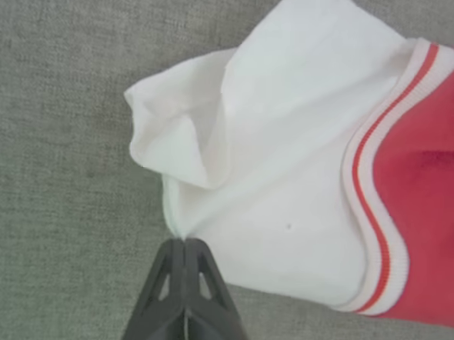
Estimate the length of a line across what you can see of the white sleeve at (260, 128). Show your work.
Actual size ≈ 8.0 cm
Edge pixels: (125, 98), (345, 148)
Size in the image = sqrt((345 - 125)^2 + (148 - 98)^2) = 226 px
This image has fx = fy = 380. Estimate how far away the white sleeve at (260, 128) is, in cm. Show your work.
Depth = focal length * actual size / size in the image = 380 * 8.0 / 226 = 13.5 cm
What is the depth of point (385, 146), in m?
0.142
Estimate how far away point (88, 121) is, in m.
0.126
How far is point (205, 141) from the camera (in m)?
0.121
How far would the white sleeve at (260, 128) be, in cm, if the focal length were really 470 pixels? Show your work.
Depth = focal length * actual size / size in the image = 470 * 8.0 / 226 = 16.6 cm
